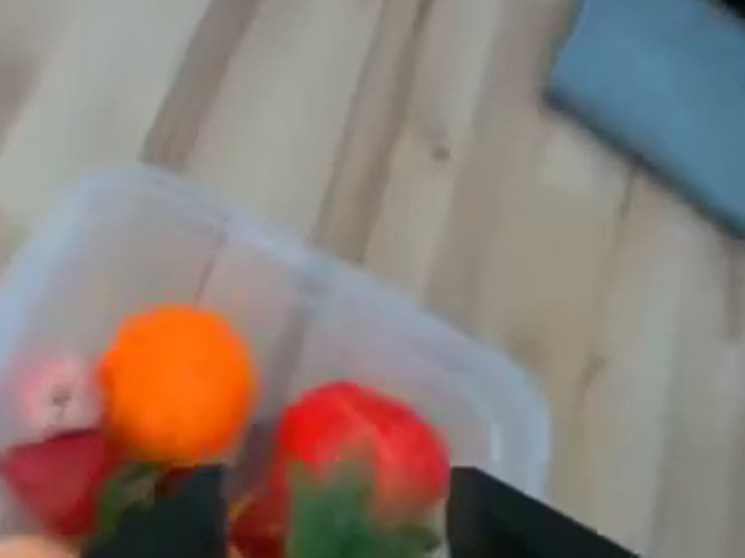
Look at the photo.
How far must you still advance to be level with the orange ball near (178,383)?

Around 11.6 centimeters forward.

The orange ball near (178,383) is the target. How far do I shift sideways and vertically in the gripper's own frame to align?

Move the gripper 3.9 centimeters to the left and 2.7 centimeters down.

